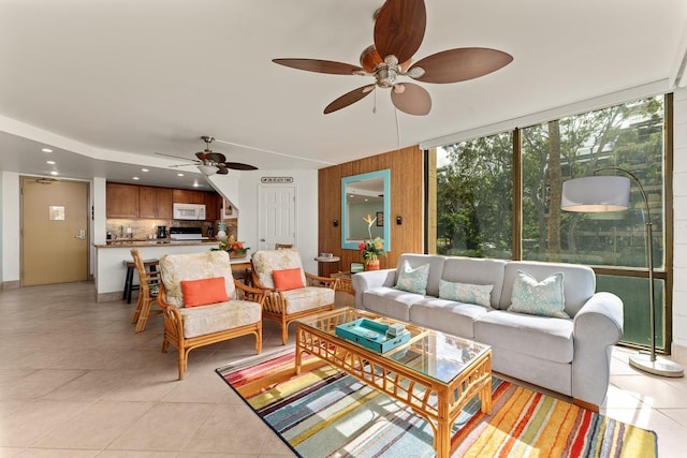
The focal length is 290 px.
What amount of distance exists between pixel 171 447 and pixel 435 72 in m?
2.55

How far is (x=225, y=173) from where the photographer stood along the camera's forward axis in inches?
173

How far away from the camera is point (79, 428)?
177 centimetres

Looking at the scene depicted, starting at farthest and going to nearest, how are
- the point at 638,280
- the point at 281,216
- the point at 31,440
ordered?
the point at 281,216 > the point at 638,280 > the point at 31,440

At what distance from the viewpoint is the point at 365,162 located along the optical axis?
17.2 feet

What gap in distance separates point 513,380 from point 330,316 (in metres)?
1.53

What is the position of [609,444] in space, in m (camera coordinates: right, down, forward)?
(1.47, 1.19, 1.63)

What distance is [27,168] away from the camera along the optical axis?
5.40 m

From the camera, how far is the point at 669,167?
2660 mm

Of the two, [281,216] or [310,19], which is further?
[281,216]

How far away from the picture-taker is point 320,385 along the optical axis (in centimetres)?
221

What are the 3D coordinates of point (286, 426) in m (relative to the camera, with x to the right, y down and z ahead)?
(-0.35, 1.19, 1.78)

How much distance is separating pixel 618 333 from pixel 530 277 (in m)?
0.92

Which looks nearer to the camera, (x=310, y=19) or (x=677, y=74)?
(x=310, y=19)

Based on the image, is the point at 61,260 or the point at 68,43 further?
the point at 61,260

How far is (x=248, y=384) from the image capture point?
2264 millimetres

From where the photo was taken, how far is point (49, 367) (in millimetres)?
2535

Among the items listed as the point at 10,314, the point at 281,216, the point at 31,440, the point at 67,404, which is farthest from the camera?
the point at 281,216

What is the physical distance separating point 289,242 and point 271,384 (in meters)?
4.17

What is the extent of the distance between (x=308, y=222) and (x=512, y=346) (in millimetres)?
4583

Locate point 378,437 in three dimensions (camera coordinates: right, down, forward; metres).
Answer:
(0.20, 1.18, 1.67)

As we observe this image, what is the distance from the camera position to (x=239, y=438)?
5.55 feet

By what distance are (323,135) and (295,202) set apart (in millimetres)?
2404
